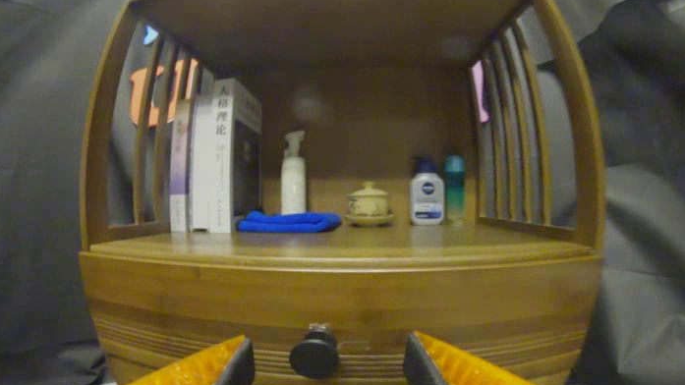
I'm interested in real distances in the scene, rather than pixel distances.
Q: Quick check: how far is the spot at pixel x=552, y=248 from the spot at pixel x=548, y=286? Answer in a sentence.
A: From the spot at pixel x=552, y=248 to the spot at pixel x=548, y=286 it is 2.1 in.
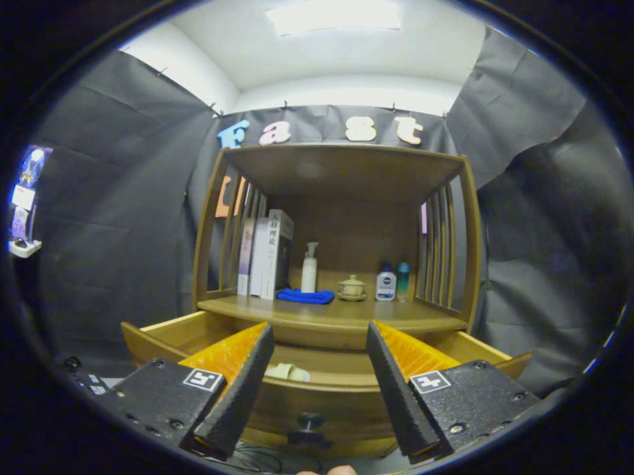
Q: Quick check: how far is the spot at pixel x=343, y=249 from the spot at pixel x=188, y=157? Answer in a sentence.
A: From the spot at pixel x=343, y=249 to the spot at pixel x=188, y=157 it is 49.8 in.
